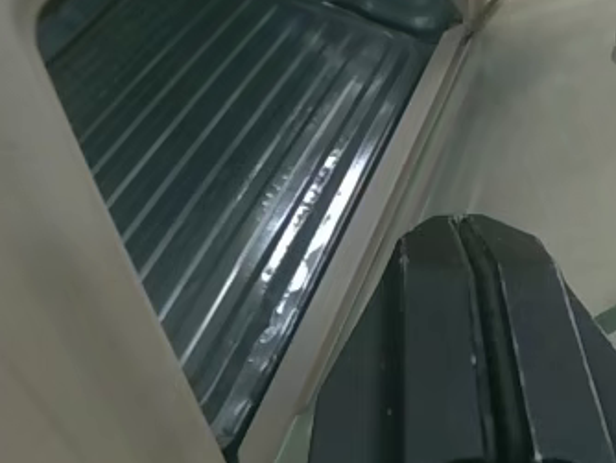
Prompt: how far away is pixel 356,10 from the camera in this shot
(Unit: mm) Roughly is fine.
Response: 321 millimetres

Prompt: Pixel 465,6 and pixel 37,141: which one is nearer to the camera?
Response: pixel 37,141

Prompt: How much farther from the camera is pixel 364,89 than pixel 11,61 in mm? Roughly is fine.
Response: 198 millimetres

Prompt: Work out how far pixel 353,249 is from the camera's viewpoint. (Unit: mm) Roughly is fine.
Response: 218 millimetres

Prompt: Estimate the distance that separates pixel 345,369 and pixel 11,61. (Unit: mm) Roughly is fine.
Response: 52 millimetres

